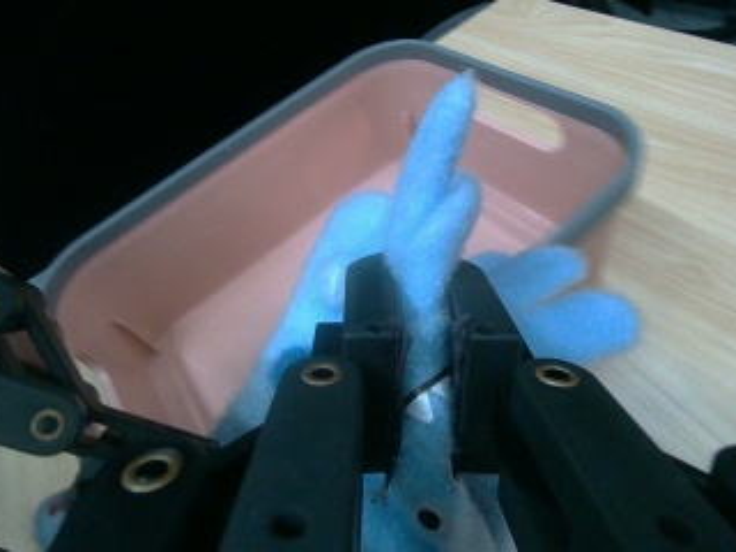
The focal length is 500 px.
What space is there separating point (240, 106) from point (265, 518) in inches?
20.14

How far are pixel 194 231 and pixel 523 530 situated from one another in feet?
0.919

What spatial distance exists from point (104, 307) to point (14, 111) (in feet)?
0.763

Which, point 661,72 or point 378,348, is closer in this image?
point 378,348

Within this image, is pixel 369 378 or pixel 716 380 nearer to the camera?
pixel 369 378

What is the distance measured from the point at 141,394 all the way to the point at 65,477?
0.223ft

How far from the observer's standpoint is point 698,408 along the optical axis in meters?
0.226

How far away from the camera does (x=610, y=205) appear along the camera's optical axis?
0.202m

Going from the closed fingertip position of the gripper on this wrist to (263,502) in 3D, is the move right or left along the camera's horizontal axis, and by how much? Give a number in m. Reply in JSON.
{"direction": "left", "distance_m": 0.017}

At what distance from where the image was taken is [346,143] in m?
0.342

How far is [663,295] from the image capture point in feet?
0.859

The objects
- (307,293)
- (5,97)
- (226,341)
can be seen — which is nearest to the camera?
(307,293)

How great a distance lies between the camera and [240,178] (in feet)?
1.012

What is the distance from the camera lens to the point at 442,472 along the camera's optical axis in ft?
0.263

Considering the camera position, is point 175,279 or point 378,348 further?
point 175,279

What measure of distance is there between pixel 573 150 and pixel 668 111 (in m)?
0.140

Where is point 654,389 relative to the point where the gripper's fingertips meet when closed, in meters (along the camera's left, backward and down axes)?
(-0.127, -0.123, 0.047)

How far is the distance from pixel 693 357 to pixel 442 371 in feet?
0.689

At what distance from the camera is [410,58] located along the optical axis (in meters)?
0.317

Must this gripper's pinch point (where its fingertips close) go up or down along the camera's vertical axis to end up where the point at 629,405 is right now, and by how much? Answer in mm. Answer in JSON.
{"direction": "down", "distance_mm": 54}

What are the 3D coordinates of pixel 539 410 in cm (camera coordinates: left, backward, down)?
(-2.1, -6.3, 1.7)

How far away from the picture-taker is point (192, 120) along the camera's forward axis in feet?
1.595

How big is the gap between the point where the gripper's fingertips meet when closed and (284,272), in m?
0.234

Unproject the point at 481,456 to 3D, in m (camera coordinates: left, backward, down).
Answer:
(-0.018, -0.079, 0.028)

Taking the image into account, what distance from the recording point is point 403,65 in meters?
0.322

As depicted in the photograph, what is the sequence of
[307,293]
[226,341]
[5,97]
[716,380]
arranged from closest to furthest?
[307,293], [716,380], [226,341], [5,97]

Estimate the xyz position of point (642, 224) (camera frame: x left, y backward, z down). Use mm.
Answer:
(-159, -291, -30)
